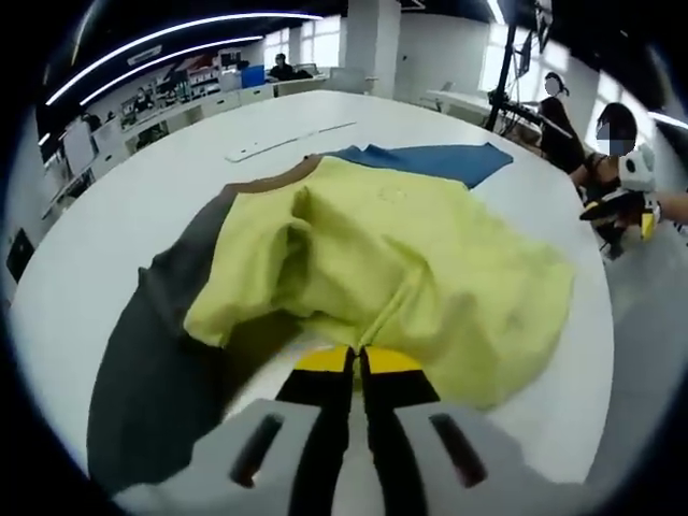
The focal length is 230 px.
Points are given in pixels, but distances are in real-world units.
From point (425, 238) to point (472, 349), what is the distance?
0.094m

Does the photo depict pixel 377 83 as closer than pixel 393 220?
No

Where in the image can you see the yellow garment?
(398, 258)

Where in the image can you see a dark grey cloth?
(161, 355)

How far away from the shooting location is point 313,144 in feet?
1.122

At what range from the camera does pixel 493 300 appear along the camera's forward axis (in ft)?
0.386

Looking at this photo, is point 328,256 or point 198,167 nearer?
point 328,256

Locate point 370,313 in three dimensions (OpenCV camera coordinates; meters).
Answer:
(0.009, 0.036, 0.129)

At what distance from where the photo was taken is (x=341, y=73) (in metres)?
2.150

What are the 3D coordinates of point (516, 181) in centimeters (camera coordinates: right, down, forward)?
(29.3, -12.9, 31.9)

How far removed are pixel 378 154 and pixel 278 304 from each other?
25.5 cm

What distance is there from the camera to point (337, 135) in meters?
0.375

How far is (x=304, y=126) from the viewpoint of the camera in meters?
0.417

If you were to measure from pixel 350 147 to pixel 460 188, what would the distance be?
0.158m

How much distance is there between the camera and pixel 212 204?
19.4 cm

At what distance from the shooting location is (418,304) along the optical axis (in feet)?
0.424

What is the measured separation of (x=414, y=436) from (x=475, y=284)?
4.18 inches

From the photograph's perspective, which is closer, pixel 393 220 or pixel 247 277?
pixel 247 277

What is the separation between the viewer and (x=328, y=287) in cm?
13.6
